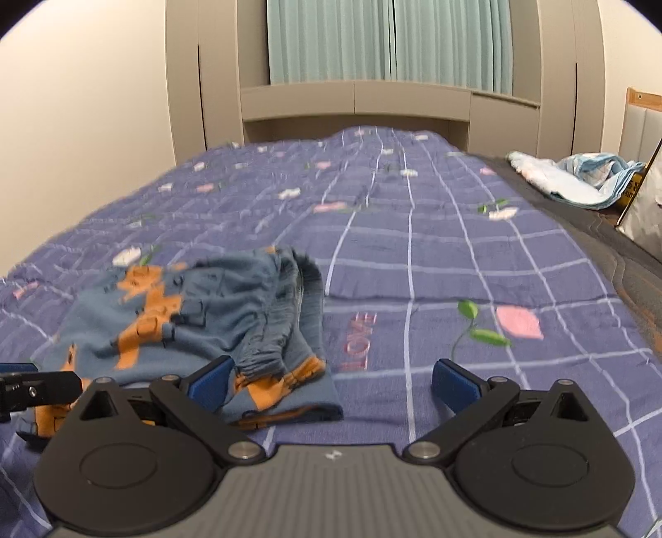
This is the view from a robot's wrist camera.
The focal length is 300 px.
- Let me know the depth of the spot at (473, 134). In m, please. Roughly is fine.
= 1.5
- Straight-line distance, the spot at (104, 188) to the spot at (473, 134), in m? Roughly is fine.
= 2.1
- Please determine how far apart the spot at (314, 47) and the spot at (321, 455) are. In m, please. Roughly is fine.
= 2.4
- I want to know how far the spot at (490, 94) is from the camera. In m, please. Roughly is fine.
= 1.4
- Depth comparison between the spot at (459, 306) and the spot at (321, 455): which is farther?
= spot at (459, 306)
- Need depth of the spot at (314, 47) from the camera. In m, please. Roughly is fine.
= 1.7
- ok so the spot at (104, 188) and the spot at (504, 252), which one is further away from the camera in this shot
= spot at (104, 188)
